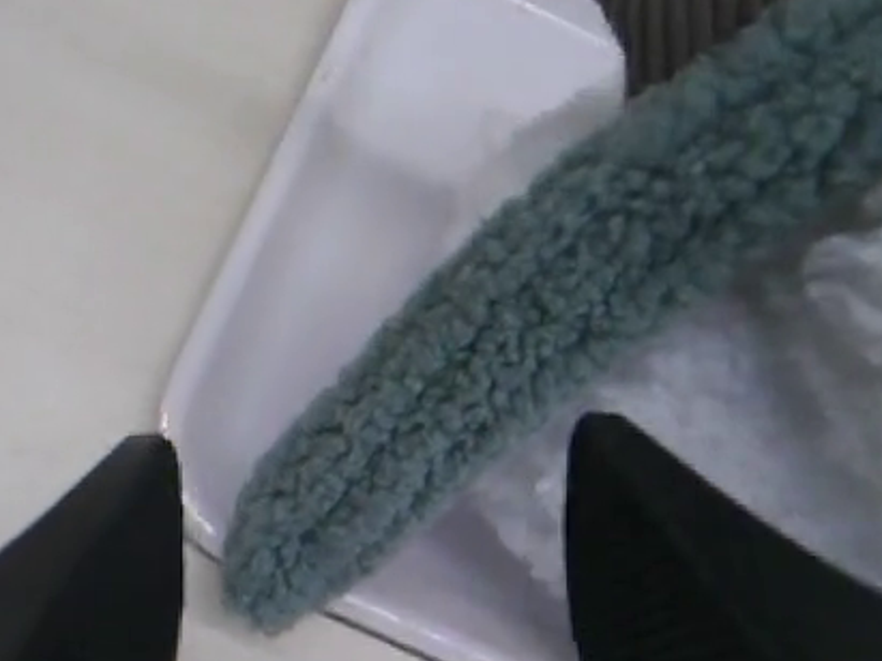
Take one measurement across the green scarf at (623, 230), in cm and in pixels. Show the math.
Real size: about 3.1 cm
Edges: (566, 151), (679, 308)
Size in pixels = sqrt((679 - 566)^2 + (308 - 151)^2) = 193 px
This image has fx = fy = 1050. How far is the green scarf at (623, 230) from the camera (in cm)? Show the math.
Distance from the camera = focal length * real size / size in pixels = 1050 * 3.1 / 193 = 16.9 cm
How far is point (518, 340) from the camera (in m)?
0.179
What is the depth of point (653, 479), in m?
0.099
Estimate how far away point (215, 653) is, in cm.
24.5
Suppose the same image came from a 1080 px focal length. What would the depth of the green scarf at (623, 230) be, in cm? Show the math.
Distance from the camera = focal length * real size / size in pixels = 1080 * 3.1 / 193 = 17.3 cm
